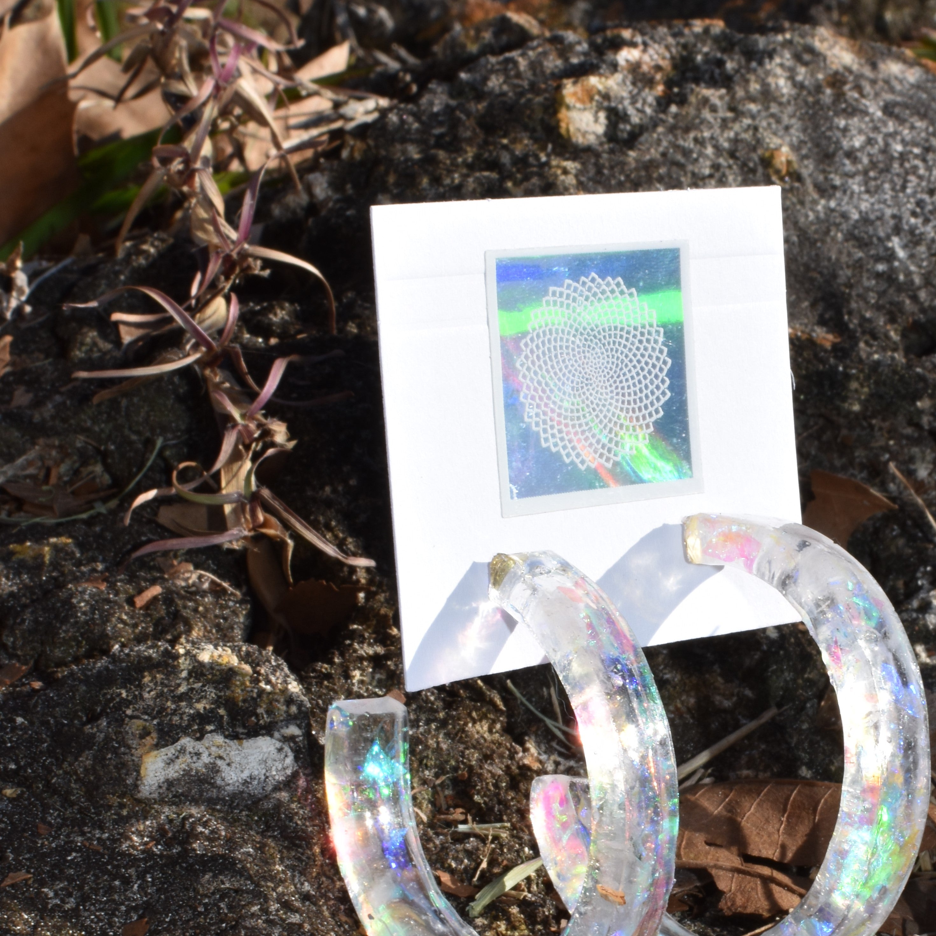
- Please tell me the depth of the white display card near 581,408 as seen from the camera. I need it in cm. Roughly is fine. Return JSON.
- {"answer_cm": 24}
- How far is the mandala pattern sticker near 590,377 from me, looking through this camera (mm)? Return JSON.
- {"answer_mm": 235}
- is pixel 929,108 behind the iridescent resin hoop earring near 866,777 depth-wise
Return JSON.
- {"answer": true}
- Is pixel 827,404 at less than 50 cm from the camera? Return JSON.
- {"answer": true}
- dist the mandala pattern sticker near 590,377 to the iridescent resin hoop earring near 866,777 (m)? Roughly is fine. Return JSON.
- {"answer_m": 0.06}
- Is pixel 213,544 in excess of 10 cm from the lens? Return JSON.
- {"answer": true}
